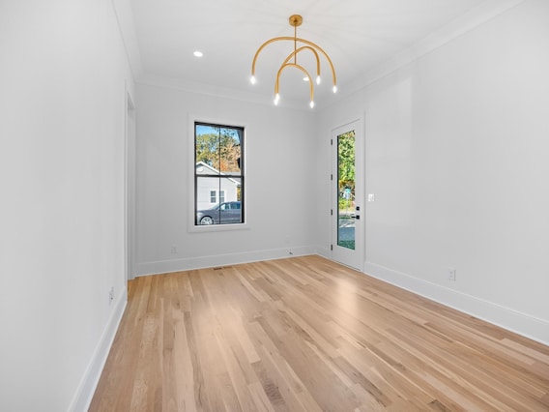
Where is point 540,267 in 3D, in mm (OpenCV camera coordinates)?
(2305, 531, 2133)

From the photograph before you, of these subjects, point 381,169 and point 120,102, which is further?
point 381,169

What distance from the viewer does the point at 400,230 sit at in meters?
3.44

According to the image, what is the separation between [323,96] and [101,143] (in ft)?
12.9

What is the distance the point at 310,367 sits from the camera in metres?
1.86

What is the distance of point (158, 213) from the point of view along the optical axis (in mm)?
4193

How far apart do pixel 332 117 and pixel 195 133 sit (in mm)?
2504

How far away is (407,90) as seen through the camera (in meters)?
3.31

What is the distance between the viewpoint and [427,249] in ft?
10.1

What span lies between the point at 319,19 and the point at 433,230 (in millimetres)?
2692

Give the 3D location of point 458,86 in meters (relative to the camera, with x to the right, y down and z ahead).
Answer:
(2.01, -1.30, 2.73)

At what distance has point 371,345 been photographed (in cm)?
209

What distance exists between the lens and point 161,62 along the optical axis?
12.2ft

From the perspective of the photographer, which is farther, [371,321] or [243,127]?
[243,127]

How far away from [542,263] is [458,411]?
5.20ft

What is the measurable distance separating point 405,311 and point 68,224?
9.75 ft

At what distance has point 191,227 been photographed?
4.40 meters

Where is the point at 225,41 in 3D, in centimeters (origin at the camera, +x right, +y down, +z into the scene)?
(-58, -200, 318)

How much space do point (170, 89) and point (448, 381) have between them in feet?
16.0

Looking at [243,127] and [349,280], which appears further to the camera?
[243,127]

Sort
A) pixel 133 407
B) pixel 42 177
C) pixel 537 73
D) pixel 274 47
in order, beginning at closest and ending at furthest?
pixel 42 177 → pixel 133 407 → pixel 537 73 → pixel 274 47

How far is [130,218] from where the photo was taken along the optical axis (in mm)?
3903

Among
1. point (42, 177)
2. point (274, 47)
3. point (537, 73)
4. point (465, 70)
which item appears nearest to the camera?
point (42, 177)
